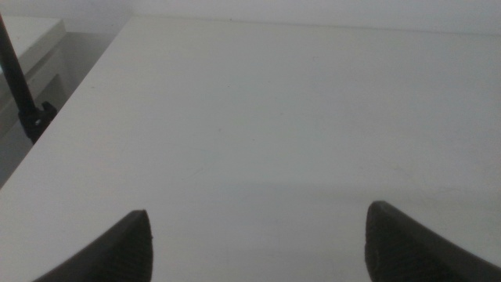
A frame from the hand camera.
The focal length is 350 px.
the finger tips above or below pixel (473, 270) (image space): above
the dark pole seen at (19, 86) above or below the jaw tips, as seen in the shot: above
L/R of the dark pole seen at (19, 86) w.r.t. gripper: left
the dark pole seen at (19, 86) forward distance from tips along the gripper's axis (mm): 330
